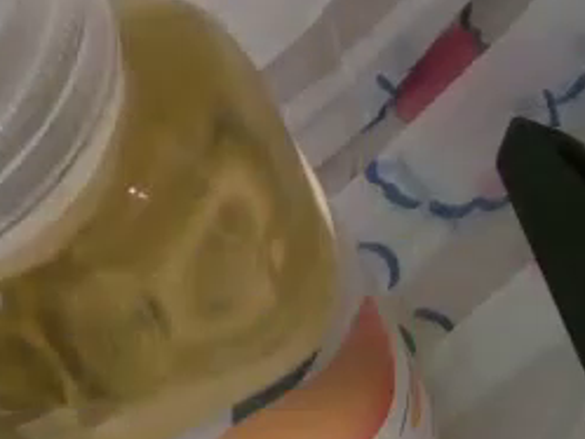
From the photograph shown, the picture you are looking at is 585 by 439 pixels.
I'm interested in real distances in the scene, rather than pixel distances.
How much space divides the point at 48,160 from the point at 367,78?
184 mm

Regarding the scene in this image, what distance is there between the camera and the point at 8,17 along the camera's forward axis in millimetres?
64

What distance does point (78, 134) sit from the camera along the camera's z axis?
0.074 metres

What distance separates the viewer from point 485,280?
0.205 meters

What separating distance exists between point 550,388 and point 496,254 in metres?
0.036

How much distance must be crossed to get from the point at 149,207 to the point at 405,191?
14.6cm

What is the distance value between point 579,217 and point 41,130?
69 mm

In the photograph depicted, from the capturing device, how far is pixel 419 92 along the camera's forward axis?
243 millimetres

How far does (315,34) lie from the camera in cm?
24.7

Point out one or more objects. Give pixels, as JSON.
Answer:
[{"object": "bottle", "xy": [85, 217]}]

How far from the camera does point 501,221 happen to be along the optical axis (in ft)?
0.687

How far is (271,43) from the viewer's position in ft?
0.798

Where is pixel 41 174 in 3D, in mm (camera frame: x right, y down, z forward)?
(-25, -4, 72)

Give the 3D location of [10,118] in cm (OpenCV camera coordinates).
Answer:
(-2.6, -0.9, 6.7)

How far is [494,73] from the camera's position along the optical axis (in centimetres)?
22.5
